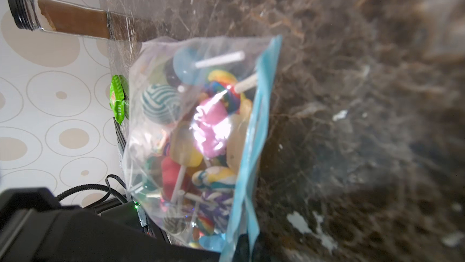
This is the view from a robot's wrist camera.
(1) Based on the wrist camera, what up or down move of the end effector aligns it with the black-capped jar near column 63, row 18, in centimetres? No need to be exact. Count down as positive.
Solution: -12
(2) Please report the distance between the fingertips and the green packet near column 119, row 99. Answer in centimetres. No need to be exact.
Solution: 34
(3) Operator question: is the black-capped jar near column 63, row 18 on the right of the gripper? True or false?
Solution: False
